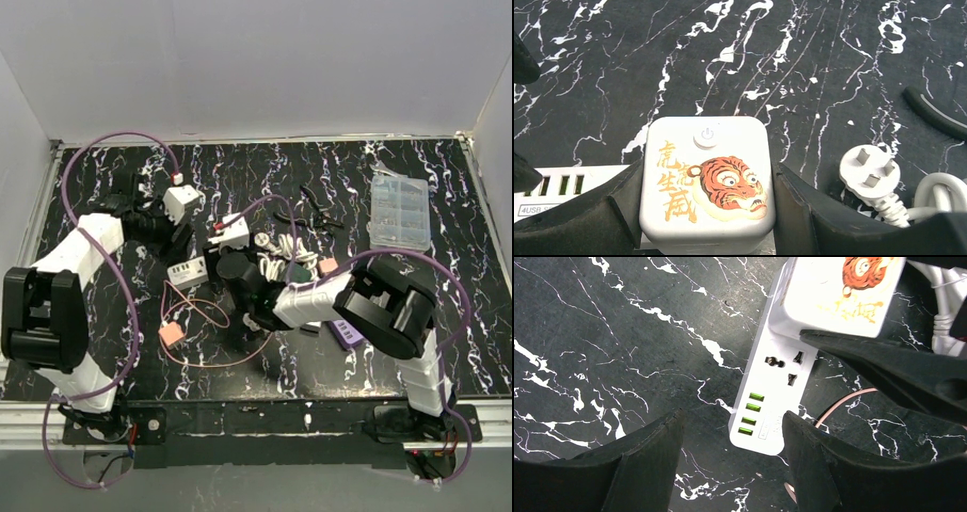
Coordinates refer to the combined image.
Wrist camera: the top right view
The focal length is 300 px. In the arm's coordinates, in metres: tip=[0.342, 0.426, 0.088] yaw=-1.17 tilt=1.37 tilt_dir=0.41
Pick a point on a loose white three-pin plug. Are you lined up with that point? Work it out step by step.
Loose white three-pin plug: at (868, 171)
Spot straight below the gripper: (709, 169)
Error right in the picture ≈ 0.095 m
Error up in the picture ≈ 0.012 m
Picture right, in the arm's axes = (cos(yaw), sin(yaw)) = (cos(-1.17), sin(-1.17)) = (0.390, -0.921)
Picture up, in the arm's axes = (-sin(yaw), cos(yaw)) = (0.921, 0.390)
Move = error right · picture right + error up · picture up = 0.095 · (0.390, -0.921) + 0.012 · (0.921, 0.390) = (0.048, -0.083) m
Goal = tip + move = (0.342, 0.426) + (0.048, -0.083) = (0.390, 0.343) m
Distance to move = √(0.048² + (-0.083)²) = 0.096 m
Lined up (within 0.02 m)? 0.096 ≥ 0.02, so no
